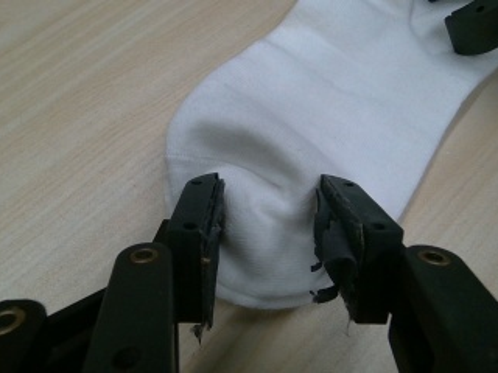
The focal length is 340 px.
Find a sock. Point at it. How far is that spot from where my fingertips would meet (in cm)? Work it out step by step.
Where the fingertips would meet: at (270, 209), depth ~ 11.4 cm
Sock: at (316, 100), depth ~ 12.6 cm
Forward = object depth - fingertip depth = 12.6 - 11.4 = 1.2 cm
Right of the fingertips ~ 1.9 cm
Down from the fingertips ~ -4.0 cm
Distance = sqrt(forward**2 + right**2 + down**2) = sqrt(1.2**2 + 1.9**2 + (-4.0)**2) = 4.6 cm
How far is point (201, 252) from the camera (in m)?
0.069
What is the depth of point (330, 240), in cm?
7.9
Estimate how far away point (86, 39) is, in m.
0.146
